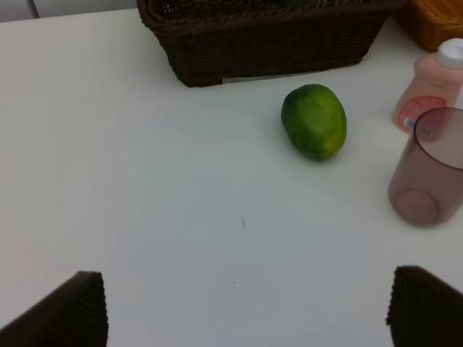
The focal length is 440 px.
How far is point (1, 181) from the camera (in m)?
0.441
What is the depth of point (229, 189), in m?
0.445
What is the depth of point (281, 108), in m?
0.480
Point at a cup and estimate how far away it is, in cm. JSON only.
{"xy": [427, 170], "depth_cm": 36.4}
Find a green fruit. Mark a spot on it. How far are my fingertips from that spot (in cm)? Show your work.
Where the fingertips would meet: pixel (247, 282), depth: about 12.4 cm
Green fruit: pixel (315, 121), depth: about 43.9 cm
Forward = object depth - fingertip depth = 43.9 - 12.4 = 31.5 cm
Right of the fingertips: about 7.6 cm
Down from the fingertips: about -8.5 cm
Total distance = sqrt(forward^2 + right^2 + down^2) = sqrt(31.5^2 + 7.6^2 + (-8.5)^2) = 33.5 cm
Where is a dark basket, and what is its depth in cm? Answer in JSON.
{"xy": [268, 36], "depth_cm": 48.1}
